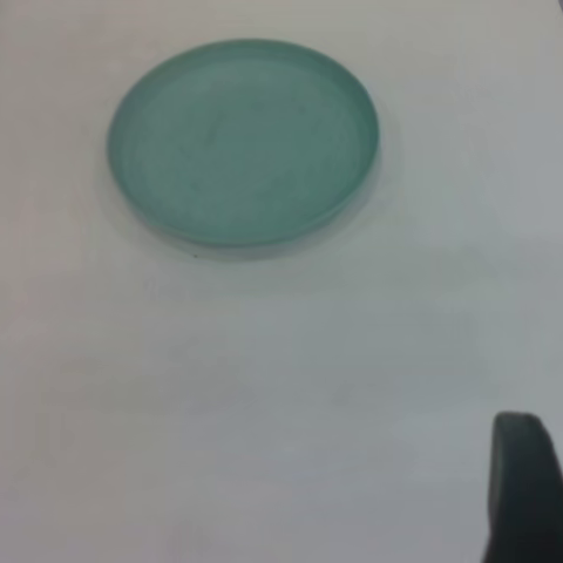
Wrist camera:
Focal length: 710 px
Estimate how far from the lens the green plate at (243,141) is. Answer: 56 cm
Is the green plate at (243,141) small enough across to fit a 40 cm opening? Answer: yes
